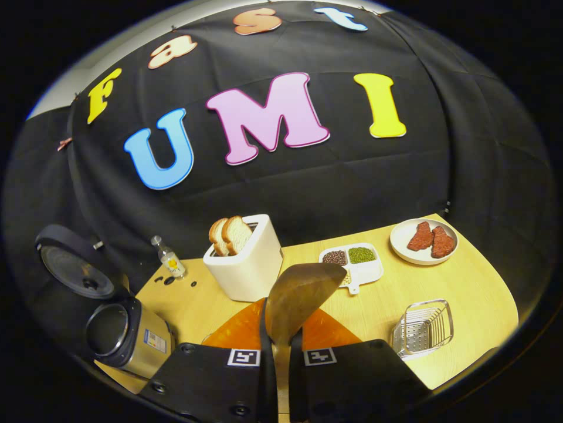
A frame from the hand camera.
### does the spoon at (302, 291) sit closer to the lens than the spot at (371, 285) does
yes

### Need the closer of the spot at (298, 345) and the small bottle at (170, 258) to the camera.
the spot at (298, 345)

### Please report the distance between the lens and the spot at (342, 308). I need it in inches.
13.2 in

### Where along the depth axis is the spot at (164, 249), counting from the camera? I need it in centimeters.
53.1 cm

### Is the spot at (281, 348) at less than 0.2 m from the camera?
yes

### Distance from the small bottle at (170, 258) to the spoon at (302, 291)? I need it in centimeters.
61.0 cm

